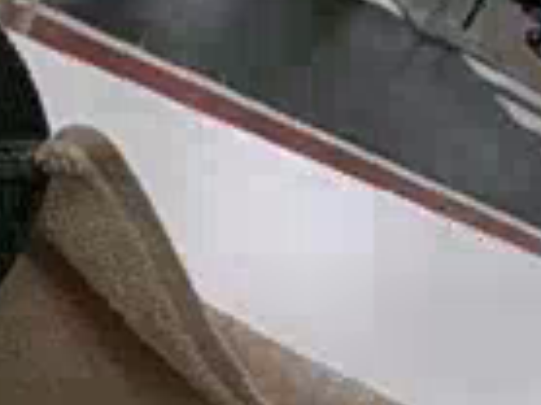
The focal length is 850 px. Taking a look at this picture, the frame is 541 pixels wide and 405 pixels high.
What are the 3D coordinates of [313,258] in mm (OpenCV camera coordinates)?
(29, 37, 566)

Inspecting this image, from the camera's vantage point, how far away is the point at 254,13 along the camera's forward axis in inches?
177.90

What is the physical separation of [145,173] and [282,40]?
3.86 m

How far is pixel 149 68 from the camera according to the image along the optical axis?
10.210 feet

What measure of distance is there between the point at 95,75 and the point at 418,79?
462.5 cm

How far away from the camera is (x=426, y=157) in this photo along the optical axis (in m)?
3.84

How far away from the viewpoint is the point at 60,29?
299.1cm

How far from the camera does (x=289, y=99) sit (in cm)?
361.5

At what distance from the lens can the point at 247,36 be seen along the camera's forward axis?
4.12 m

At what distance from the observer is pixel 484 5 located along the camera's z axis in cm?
664.7

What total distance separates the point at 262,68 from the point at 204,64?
16.77 inches

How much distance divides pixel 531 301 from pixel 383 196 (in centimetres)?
15.0

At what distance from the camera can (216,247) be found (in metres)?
0.52

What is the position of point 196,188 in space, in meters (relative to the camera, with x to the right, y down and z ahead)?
(-0.049, -0.010, 0.571)

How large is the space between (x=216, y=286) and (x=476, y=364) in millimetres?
189

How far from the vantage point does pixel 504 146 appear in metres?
4.75

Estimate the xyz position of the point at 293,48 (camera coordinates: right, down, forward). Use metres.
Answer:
(0.125, -0.799, 4.336)
